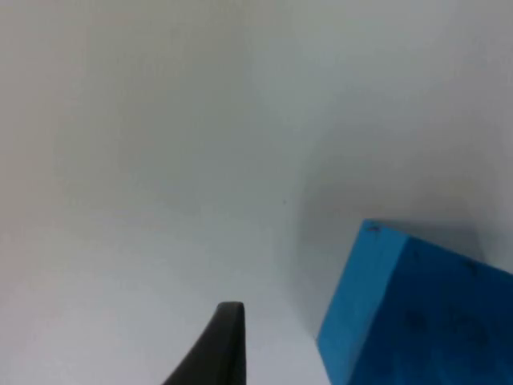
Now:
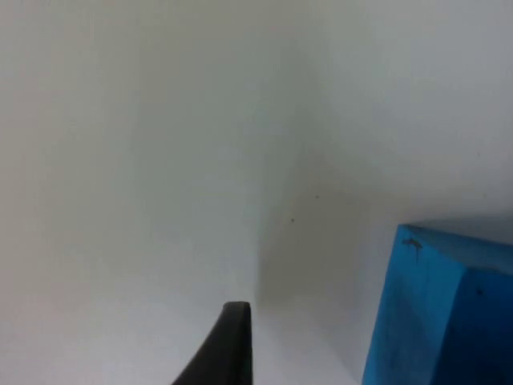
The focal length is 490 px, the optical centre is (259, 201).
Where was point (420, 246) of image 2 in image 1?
[377, 231]
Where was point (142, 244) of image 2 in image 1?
[161, 200]
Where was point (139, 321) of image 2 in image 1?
[146, 262]
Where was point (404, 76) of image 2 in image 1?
[384, 110]
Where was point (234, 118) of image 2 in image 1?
[252, 116]
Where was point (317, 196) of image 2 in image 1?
[304, 188]
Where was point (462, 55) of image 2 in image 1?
[429, 103]
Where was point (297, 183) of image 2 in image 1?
[292, 175]
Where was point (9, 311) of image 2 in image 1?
[38, 236]
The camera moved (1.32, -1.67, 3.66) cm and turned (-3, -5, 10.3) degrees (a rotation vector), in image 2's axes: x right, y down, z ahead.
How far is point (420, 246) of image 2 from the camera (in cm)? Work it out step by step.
In image 1: (377, 231)
Lens distortion: small
Corrected for the turn = (377, 231) rotated by (3, 5, -10.3) degrees = (424, 180)
Parallax in y = 180 - 246 = -66 px
Pixels from centre = 180 - 201 = -21 px
Depth = (focal length × move down - pixels from centre × move ahead) / parallax = (490 × (-1.67) - (-21) × 3.66) / (-66) = (-818.3 - (-76.86)) / (-66) = -741.44 / (-66) = 11.2 cm
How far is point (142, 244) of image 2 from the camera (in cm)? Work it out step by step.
In image 1: (161, 200)
Lens distortion: small
Corrected for the turn = (161, 200) rotated by (3, 5, -10.3) degrees = (204, 188)
Parallax in x = 204 - 142 = 62 px
Pixels from centre = 204 - 259 = -55 px
Depth = (focal length × move right - pixels from centre × move ahead) / parallax = (490 × 1.32 - (-55) × 3.66) / 62 = (646.8 - (-201.3)) / 62 = 848.1 / 62 = 13.7 cm
